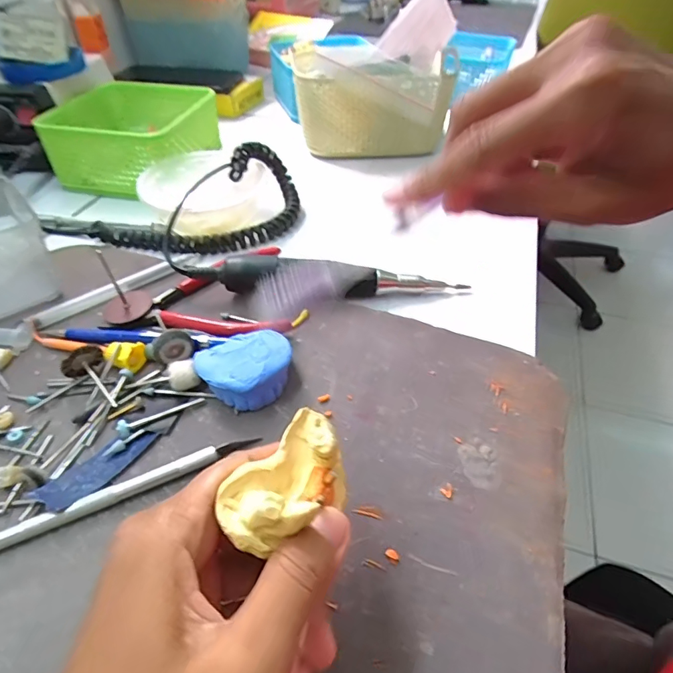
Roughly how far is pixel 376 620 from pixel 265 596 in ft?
0.263

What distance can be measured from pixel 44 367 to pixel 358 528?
211mm

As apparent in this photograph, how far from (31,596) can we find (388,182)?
0.427 metres

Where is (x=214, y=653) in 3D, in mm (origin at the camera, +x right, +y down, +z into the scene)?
(-31, 82, 124)

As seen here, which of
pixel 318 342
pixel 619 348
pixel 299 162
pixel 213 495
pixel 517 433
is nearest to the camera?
pixel 213 495

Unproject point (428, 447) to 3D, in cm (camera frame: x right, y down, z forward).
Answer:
(4.9, 5.9, 25.2)

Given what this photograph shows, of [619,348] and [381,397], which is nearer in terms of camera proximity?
[381,397]

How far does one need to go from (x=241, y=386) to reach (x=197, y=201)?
0.177 m

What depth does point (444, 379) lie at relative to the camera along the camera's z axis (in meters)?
0.288

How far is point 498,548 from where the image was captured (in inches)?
8.43

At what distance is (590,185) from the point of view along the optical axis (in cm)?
18.9

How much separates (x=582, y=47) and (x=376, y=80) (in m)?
0.287

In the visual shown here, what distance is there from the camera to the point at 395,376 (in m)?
0.289

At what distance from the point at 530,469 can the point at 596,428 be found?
3.853ft

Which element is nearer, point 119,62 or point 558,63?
point 558,63

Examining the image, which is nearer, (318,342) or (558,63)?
(558,63)

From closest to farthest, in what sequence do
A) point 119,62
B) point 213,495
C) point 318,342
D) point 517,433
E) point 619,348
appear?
1. point 213,495
2. point 517,433
3. point 318,342
4. point 119,62
5. point 619,348

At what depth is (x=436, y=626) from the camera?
0.194 meters

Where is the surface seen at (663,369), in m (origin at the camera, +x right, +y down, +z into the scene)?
(1.027, 0.102, 1.495)

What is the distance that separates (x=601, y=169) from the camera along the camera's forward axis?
0.596 ft

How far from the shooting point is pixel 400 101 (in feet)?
1.414

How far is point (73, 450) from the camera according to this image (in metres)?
0.245

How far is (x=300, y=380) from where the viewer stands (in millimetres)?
286
